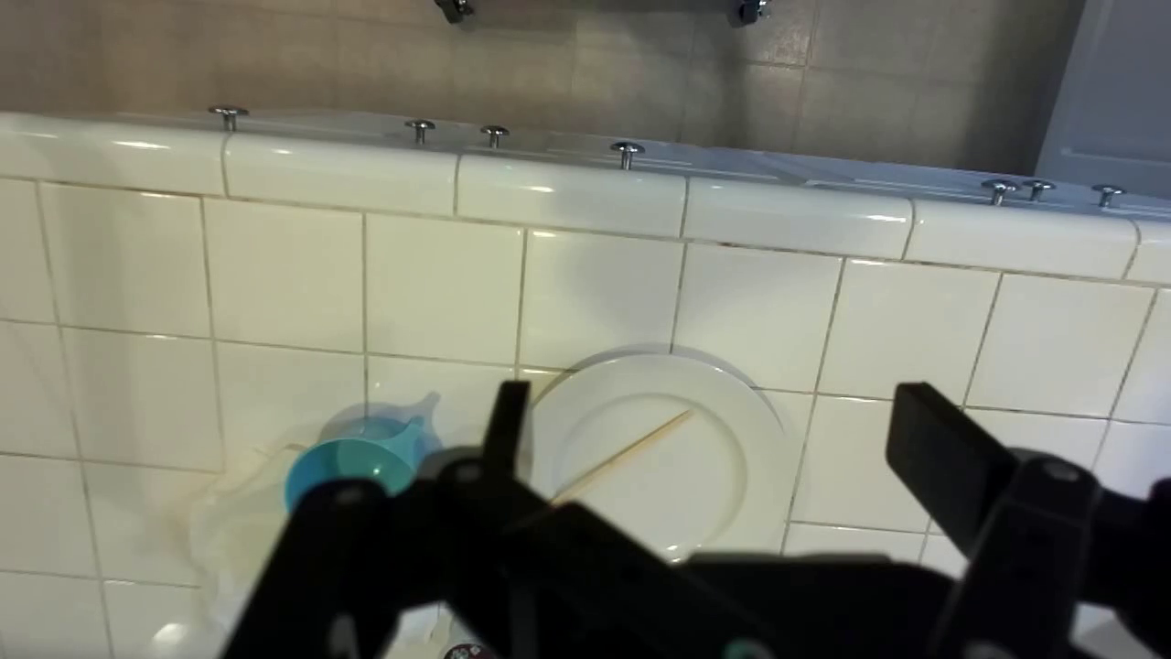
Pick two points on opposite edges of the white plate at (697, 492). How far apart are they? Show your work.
Physical span ≈ 20.2 cm
Edge pixels: (550, 390), (786, 511)
Span in the image = sqrt((786 - 550)^2 + (511 - 390)^2) = 265 px
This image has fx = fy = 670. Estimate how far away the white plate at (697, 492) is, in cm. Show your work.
Distance = focal length * physical span / span in the image = 670 * 20.2 / 265 = 51.1 cm
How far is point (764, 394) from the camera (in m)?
0.500
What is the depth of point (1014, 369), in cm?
49.1
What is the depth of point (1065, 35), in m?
1.295
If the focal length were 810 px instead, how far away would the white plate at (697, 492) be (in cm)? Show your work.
Distance = focal length * physical span / span in the image = 810 * 20.2 / 265 = 61.7 cm
